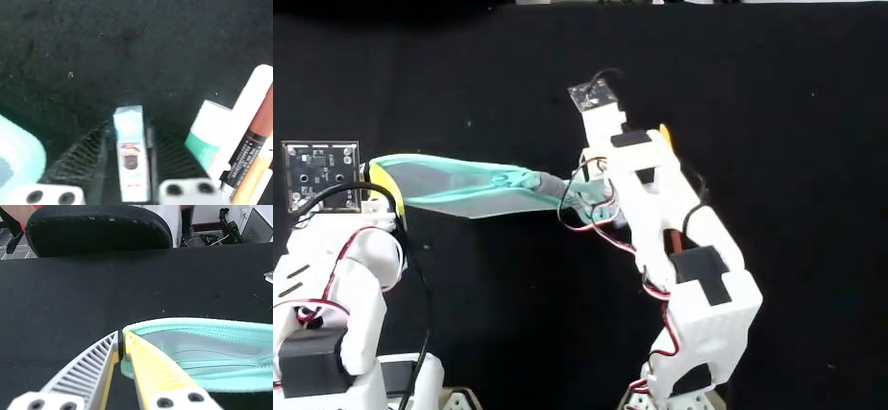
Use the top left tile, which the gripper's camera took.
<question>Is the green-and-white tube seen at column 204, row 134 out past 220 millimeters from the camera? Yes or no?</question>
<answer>no</answer>
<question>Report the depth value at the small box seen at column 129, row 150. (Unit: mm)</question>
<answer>About 117 millimeters from the camera.</answer>
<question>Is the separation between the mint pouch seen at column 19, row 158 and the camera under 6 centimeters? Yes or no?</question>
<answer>no</answer>
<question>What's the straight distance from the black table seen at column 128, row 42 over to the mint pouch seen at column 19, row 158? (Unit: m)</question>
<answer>Best guess: 0.104 meters.</answer>
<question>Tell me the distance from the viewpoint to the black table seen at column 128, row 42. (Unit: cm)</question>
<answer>Estimated at 11.7 centimeters.</answer>
